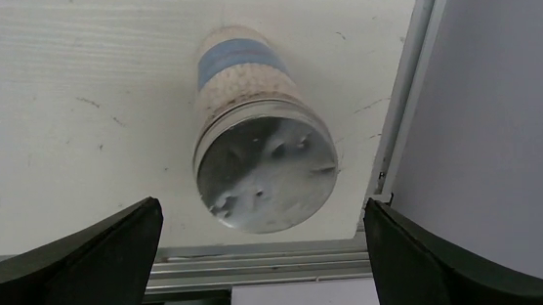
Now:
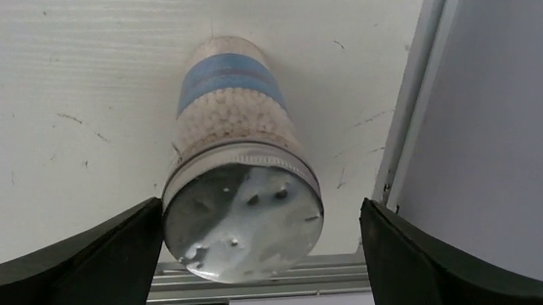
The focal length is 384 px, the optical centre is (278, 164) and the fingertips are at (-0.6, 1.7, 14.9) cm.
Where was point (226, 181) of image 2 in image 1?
[256, 132]
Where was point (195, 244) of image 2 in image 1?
[225, 193]
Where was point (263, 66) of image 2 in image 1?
[272, 50]
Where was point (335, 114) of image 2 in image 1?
[334, 102]
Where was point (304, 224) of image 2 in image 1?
[321, 175]
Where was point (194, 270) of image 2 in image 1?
[224, 219]
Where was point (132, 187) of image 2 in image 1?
[144, 171]
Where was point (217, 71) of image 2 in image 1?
[233, 52]
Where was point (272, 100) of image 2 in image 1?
[285, 74]
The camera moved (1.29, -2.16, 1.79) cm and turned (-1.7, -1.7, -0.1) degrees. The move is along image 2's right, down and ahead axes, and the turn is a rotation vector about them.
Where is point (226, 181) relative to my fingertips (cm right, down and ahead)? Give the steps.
In image 1: (256, 132)
Lens distortion: small
With the camera's turn undone = (256, 132) rotated by (1.7, 1.7, 0.1) degrees = (267, 121)
Disparity in y = 121 - 181 = -60 px
Pixels from centre = 121 - 164 = -43 px
Depth = (focal length * move down - pixels from centre * move ahead) / disparity = (384 * (-2.16) - (-43) * 1.79) / (-60) = (-829.44 - (-76.97)) / (-60) = -752.47 / (-60) = 12.5 cm
Right of the camera = (x - centre x) * depth / focal length = (226 - 278) * 12.5 / 384 = -1.7 cm
Down from the camera = (y - centre y) * depth / focal length = (181 - 164) * 12.5 / 384 = 0.6 cm
Offset = (right, down, depth) - fingertips = (-1.7, 0.6, 12.5) - (-0.6, 1.7, 14.9) = (-1.1, -1.1, -2.4) cm
Between the fingers? no
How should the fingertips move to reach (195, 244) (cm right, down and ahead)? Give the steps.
In image 1: (225, 193)
Lens distortion: small
With the camera's turn undone = (225, 193) rotated by (1.7, 1.7, 0.1) degrees = (237, 181)
Disparity in y = 181 - 244 = -63 px
Pixels from centre = 181 - 164 = 17 px
Depth = (focal length * move down - pixels from centre * move ahead) / disparity = (384 * (-2.16) - 17 * 1.79) / (-63) = (-829.44 - 30.43) / (-63) = -859.87 / (-63) = 13.6 cm
Right of the camera = (x - centre x) * depth / focal length = (195 - 278) * 13.6 / 384 = -2.9 cm
Down from the camera = (y - centre y) * depth / focal length = (244 - 164) * 13.6 / 384 = 2.8 cm
Offset = (right, down, depth) - fingertips = (-2.9, 2.8, 13.6) - (-0.6, 1.7, 14.9) = (-2.3, 1.1, -1.3) cm
Between the fingers? maybe
